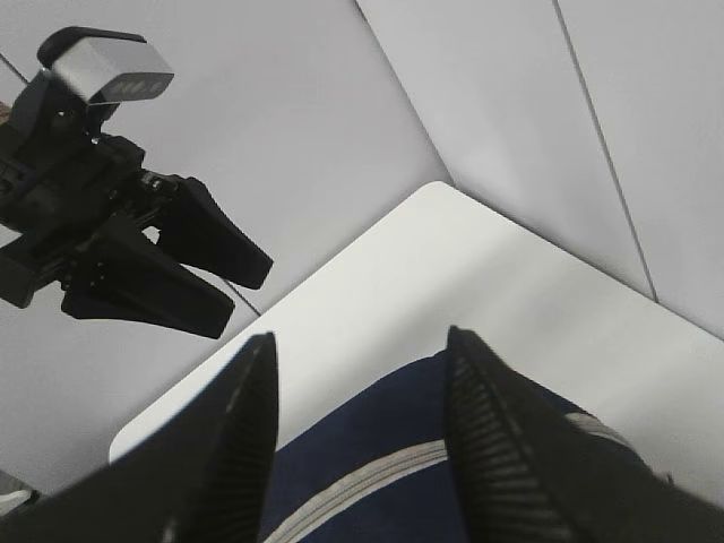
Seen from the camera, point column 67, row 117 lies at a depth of 27.1 centimetres.
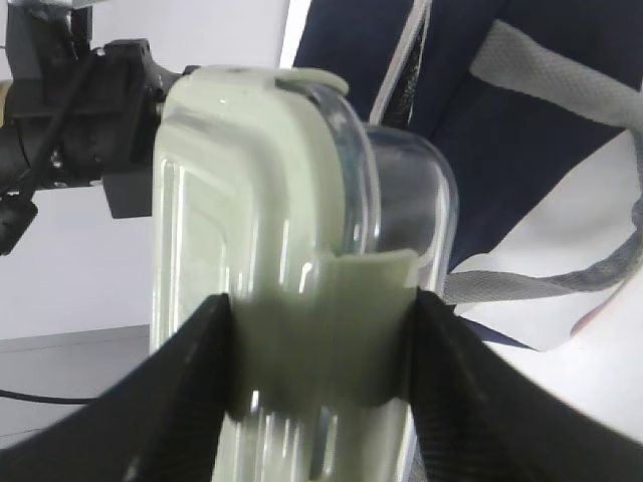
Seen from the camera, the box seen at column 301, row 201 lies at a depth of 9.8 centimetres.
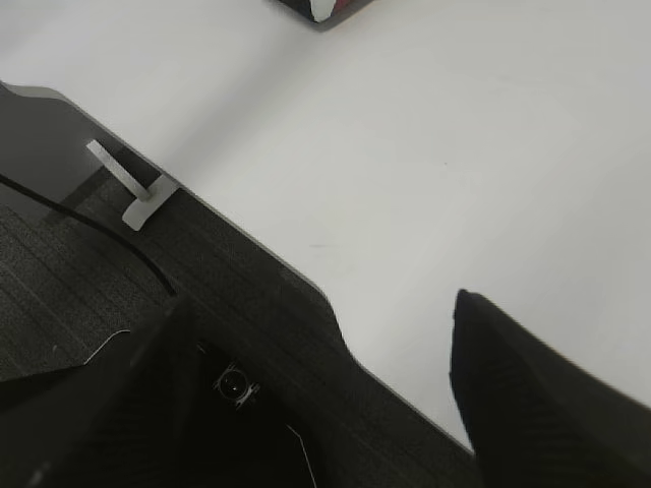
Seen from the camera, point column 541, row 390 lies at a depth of 7.9 centimetres.
